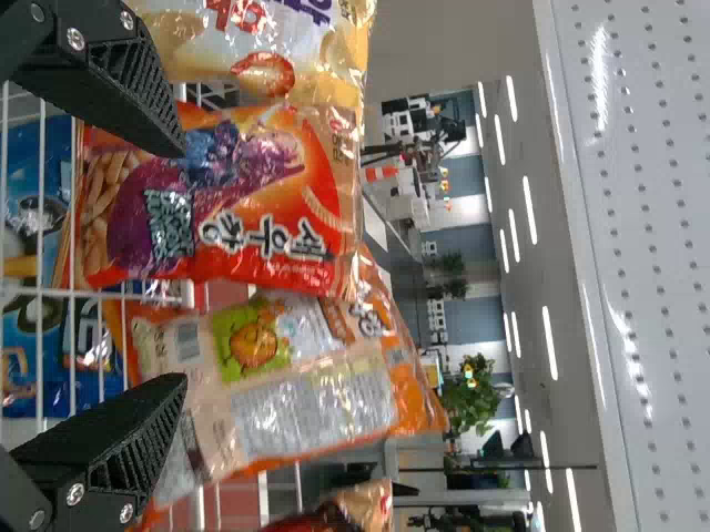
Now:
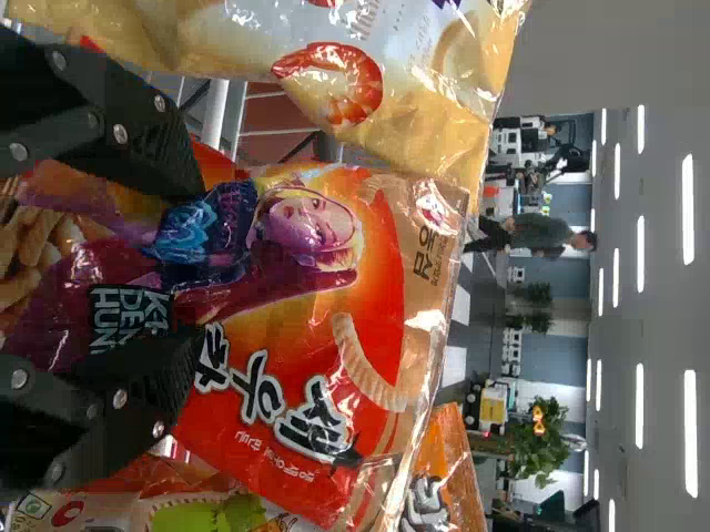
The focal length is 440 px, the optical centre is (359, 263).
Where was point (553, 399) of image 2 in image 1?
[479, 355]
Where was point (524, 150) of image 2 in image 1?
[415, 130]
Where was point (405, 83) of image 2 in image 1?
[306, 70]
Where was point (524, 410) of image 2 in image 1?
[456, 371]
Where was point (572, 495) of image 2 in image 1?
[510, 437]
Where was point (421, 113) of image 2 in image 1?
[318, 87]
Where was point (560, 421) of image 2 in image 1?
[489, 373]
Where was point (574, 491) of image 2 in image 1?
[511, 433]
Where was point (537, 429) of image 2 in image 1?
[470, 384]
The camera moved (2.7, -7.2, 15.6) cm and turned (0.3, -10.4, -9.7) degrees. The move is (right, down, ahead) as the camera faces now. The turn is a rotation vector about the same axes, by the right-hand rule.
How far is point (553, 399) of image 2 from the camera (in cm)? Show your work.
Same point in image 1: (479, 355)
Lens distortion: small
With the camera's turn undone = (479, 355) rotated by (-0.3, 10.4, 9.7) degrees = (551, 391)
Disparity in y = 391 − 399 = -8 px, too small to triangulate
Depth ≈ 608.5 cm
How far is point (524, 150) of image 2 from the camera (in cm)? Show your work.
Same point in image 1: (415, 130)
Lens distortion: small
With the camera's turn undone = (415, 130) rotated by (-0.3, 10.4, 9.7) degrees = (521, 145)
Disparity in y = 145 − 150 = -5 px, too small to triangulate
Depth ≈ 588.0 cm
